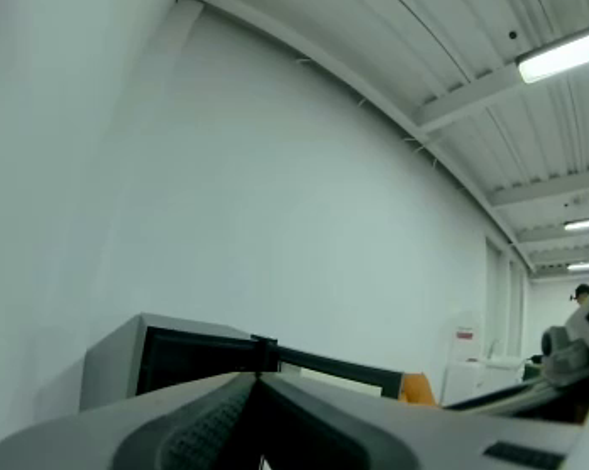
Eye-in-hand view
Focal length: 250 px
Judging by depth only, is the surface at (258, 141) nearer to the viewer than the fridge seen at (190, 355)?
no
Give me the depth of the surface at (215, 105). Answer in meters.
1.179 meters
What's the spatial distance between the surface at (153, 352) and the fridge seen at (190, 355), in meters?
0.110 meters
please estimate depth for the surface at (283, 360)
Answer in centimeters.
67.0 centimeters
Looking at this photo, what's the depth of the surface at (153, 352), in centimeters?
53.7 centimeters
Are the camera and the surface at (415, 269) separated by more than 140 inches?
no
